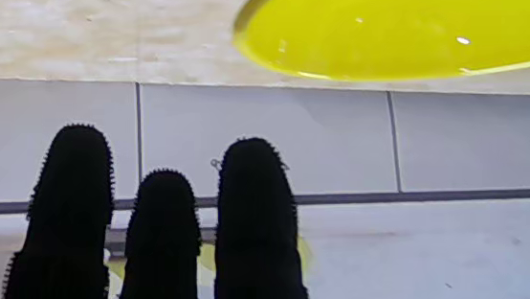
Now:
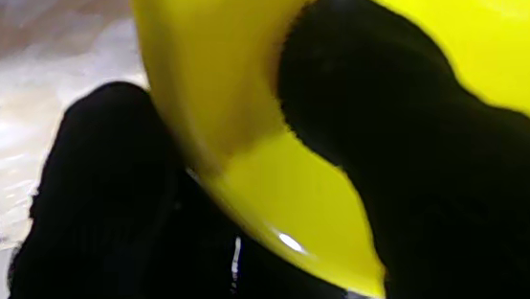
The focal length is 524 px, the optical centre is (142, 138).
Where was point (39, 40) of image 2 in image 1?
out of view
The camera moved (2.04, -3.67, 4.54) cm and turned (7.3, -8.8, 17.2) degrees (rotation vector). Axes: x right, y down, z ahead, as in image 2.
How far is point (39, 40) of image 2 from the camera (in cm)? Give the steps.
In image 1: out of view, so can't triangulate
Depth by eye ≈ 11.9 cm
